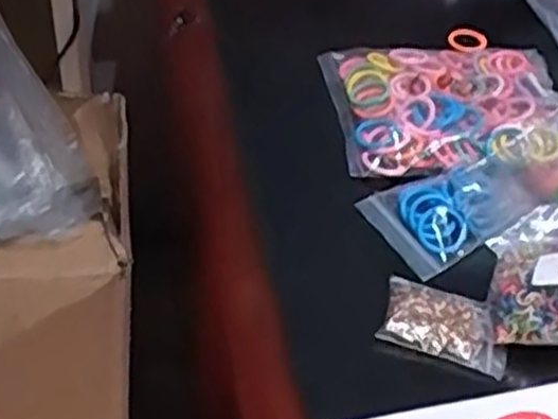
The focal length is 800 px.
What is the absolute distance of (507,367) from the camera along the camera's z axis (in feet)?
1.204

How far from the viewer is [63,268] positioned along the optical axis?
27.07 inches

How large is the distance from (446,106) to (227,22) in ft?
0.741

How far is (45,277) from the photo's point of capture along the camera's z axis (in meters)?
0.679

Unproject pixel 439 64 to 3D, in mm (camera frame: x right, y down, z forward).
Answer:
(100, -90, 510)

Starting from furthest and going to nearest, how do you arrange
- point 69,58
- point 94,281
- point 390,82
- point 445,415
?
point 69,58 → point 94,281 → point 390,82 → point 445,415

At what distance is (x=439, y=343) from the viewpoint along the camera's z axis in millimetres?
367

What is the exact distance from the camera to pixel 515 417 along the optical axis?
346 mm

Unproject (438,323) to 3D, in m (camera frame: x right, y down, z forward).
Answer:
(0.074, 0.053, 0.373)

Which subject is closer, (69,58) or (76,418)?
(76,418)

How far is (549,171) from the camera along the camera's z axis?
0.450m

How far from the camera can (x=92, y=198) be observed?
2.478ft

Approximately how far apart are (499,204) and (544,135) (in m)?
0.068

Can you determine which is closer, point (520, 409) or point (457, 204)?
point (520, 409)

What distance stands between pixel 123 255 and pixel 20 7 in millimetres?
251

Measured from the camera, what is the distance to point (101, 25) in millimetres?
1110

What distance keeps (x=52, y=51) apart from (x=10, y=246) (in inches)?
8.10

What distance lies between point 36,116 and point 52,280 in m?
0.164

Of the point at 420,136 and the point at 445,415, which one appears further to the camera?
the point at 420,136

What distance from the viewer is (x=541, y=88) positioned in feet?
1.620

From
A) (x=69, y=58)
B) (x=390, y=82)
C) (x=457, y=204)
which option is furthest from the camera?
(x=69, y=58)

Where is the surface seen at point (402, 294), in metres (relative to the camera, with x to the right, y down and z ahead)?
(0.059, 0.040, 0.382)

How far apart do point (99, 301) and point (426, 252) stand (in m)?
0.365
